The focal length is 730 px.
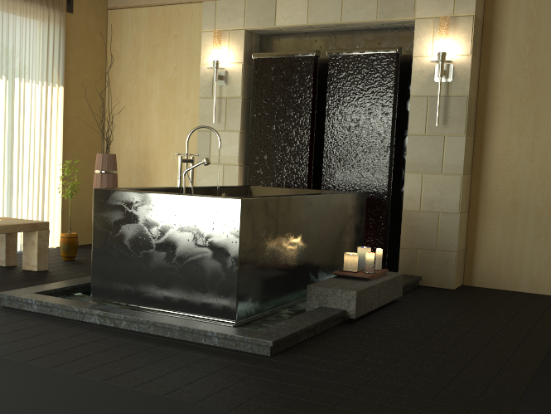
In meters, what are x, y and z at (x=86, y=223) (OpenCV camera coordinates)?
(-2.02, 0.18, 7.73)

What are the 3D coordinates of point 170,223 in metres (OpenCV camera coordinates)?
(-0.62, 0.10, 4.33)

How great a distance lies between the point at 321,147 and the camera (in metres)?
6.79

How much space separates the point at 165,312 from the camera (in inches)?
172

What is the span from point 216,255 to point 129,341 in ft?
2.41

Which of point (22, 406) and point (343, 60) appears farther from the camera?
point (343, 60)

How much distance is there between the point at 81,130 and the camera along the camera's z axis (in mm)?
7569

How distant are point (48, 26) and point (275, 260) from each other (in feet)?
12.7

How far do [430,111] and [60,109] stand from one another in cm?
358

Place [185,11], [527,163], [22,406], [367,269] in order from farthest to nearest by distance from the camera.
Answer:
1. [185,11]
2. [527,163]
3. [367,269]
4. [22,406]

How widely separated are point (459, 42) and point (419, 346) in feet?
9.39

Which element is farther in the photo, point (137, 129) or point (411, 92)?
point (137, 129)

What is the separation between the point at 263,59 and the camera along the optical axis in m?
6.70

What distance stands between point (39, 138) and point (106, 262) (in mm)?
2895

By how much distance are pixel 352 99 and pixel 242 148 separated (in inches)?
45.4

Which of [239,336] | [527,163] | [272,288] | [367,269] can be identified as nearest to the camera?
[239,336]

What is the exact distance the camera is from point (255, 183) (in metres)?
6.78

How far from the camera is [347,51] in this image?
635cm

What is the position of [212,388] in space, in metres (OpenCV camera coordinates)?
(-0.27, 0.77, 3.06)

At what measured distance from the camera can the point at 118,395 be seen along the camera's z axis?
2903 mm

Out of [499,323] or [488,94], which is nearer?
[499,323]

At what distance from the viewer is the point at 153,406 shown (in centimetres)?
279

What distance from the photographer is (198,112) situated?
291 inches
